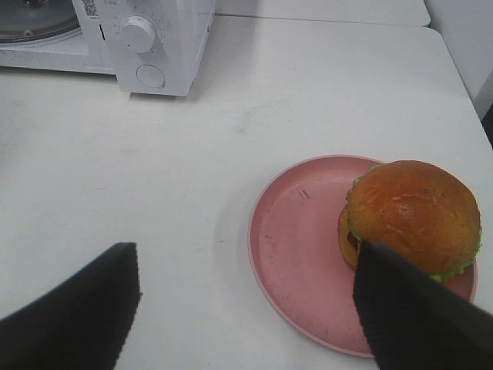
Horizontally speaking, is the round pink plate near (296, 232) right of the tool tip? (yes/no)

yes

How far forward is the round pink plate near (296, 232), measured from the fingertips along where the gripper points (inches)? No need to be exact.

Projected onto the approach axis, the distance from the fingertips to the round pink plate near (296, 232) comes to 10 inches.

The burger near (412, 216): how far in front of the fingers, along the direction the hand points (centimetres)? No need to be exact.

The axial distance from the jaws to the burger near (412, 216) is 14 centimetres.

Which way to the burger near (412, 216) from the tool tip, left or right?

With respect to the fingers, the burger near (412, 216) is located on the right.

